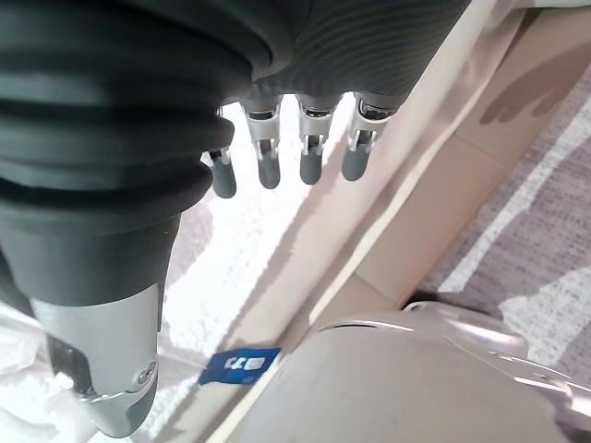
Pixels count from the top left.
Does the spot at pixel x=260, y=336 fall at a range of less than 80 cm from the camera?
yes

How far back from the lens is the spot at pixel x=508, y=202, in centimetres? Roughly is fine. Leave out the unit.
57

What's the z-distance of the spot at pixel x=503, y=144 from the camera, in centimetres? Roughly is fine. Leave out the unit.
35

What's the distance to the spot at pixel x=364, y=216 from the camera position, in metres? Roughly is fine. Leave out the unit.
0.32

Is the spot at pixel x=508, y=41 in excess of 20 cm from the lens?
yes

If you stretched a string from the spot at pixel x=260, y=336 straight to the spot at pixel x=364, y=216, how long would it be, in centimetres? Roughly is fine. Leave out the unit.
17

